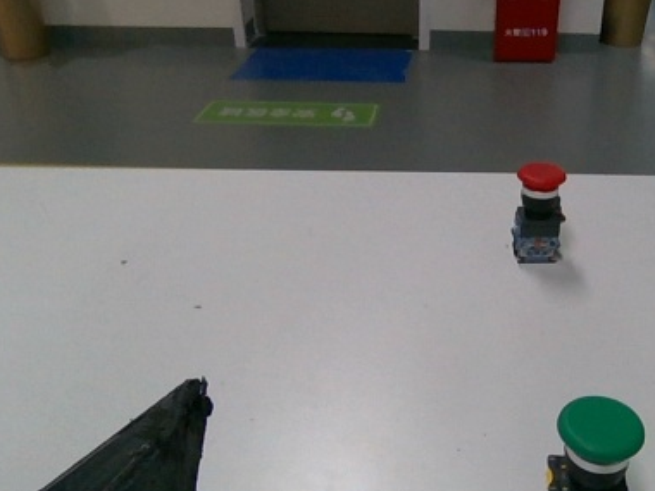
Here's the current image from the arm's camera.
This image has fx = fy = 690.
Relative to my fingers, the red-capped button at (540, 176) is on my right.
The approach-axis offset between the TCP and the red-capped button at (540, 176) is 40.8 centimetres.
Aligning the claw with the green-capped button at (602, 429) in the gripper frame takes 6.7 centimetres right and 14.4 centimetres down.
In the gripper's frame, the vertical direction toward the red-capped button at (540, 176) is down.
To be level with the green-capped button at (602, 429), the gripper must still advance 14.0 centimetres.
